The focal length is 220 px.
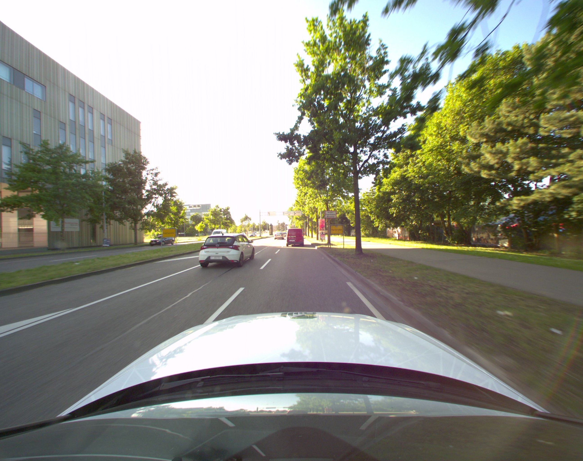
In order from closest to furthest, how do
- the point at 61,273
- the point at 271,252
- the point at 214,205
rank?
the point at 61,273 → the point at 271,252 → the point at 214,205

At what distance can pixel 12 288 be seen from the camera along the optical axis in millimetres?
5541

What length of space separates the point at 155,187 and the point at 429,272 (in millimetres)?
35224

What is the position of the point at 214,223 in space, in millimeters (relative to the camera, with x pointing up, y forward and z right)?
(1541, 60367, -22551)

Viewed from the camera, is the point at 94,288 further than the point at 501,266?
No

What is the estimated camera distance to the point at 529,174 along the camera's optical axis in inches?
494

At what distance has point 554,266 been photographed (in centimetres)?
666

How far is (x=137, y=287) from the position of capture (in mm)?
6035

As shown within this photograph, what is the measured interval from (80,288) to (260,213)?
166 ft

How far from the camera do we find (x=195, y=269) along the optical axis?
8.56 m

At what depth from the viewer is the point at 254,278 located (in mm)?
6927

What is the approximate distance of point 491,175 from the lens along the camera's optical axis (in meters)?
12.1

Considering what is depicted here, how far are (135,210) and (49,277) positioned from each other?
27.3m

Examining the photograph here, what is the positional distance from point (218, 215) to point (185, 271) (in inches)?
2212

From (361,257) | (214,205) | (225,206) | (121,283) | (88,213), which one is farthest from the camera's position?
(225,206)

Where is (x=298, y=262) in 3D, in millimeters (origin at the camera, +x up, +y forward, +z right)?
(-1567, 10305, 129)

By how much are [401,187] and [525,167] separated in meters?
9.25

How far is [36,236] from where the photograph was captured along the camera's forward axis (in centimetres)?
2605

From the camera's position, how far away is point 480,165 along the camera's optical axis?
12616 millimetres

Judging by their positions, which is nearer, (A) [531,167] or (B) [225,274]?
(B) [225,274]

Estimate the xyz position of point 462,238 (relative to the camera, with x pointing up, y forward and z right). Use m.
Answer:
(-0.91, 20.60, 15.74)

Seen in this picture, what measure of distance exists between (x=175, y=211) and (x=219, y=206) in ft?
87.5
